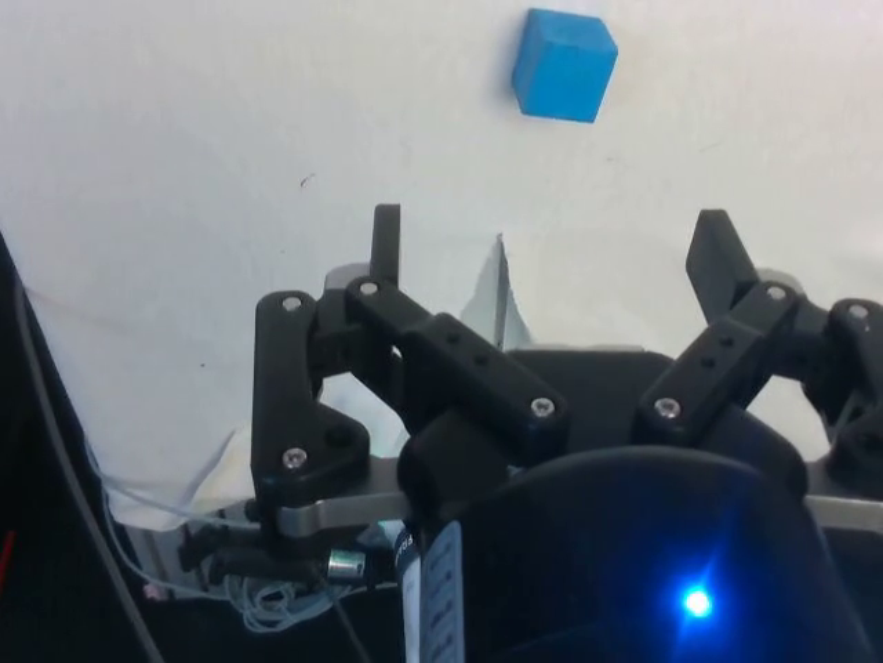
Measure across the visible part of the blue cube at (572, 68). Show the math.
Physical size ≈ 6.2 cm
Edges: (519, 55), (608, 78)
Size in pixels = √((608 − 519)² + (78 − 55)²) = 92 px
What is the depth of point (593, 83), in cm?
52.4
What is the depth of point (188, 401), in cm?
75.9
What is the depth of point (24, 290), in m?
0.666
